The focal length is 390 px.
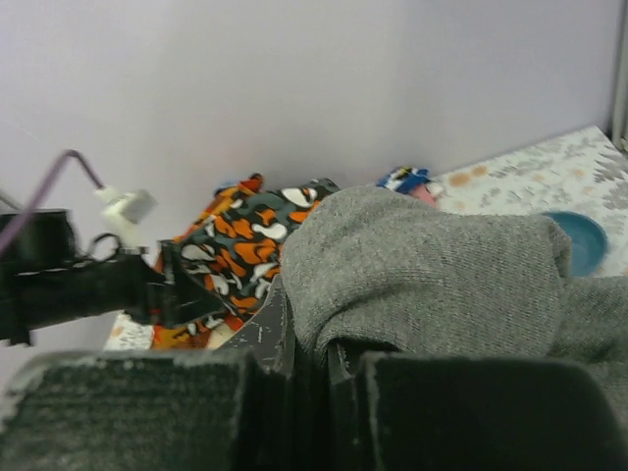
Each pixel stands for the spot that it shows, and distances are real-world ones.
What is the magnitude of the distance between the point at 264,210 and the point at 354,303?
54.0 centimetres

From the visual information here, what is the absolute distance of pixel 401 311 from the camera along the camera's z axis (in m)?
0.090

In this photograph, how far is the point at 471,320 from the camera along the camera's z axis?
92 millimetres

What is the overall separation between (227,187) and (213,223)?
206mm

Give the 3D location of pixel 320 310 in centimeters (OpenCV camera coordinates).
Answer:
(0.1, 1.7, 9.2)

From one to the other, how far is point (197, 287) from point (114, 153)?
45.6 centimetres

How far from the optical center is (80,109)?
0.679 meters

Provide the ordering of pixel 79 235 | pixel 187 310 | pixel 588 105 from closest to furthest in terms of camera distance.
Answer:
pixel 187 310 < pixel 588 105 < pixel 79 235

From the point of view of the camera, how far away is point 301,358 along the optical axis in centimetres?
8.7

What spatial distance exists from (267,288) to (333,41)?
39.5cm

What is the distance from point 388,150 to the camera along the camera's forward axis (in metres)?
0.739

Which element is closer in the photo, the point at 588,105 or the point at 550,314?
the point at 550,314

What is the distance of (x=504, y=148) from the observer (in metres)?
0.729

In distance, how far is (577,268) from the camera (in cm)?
52.9

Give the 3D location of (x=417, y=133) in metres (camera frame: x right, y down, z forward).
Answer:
(0.184, -0.196, 0.709)

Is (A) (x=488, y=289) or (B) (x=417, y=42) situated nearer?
(A) (x=488, y=289)

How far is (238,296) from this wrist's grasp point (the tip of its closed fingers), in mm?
471

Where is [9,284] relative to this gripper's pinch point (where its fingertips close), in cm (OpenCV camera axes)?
(-28.7, 2.2, 20.6)

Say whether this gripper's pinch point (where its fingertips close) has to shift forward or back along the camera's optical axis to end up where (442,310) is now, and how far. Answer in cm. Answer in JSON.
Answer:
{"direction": "back", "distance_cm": 5.8}

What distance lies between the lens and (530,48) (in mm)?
590

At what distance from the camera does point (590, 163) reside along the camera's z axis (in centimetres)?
64.0

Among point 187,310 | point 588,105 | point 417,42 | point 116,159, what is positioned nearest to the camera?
point 187,310

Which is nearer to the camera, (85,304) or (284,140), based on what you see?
(85,304)

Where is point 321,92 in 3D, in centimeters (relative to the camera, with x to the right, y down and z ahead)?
(0.6, -25.0, 65.2)

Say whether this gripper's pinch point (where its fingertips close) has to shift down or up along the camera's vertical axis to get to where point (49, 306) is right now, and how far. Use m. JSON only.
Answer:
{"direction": "down", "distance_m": 0.047}

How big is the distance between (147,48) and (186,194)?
1.008ft
